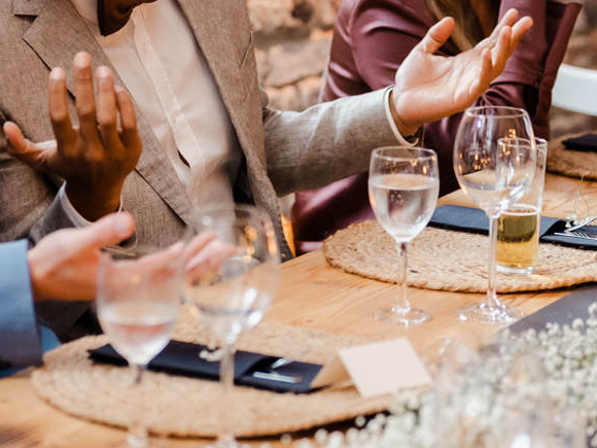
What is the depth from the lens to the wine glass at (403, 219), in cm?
194.1
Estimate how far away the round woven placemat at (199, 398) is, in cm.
170.5
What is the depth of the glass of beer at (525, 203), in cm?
220.5
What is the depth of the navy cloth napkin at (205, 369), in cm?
178.8
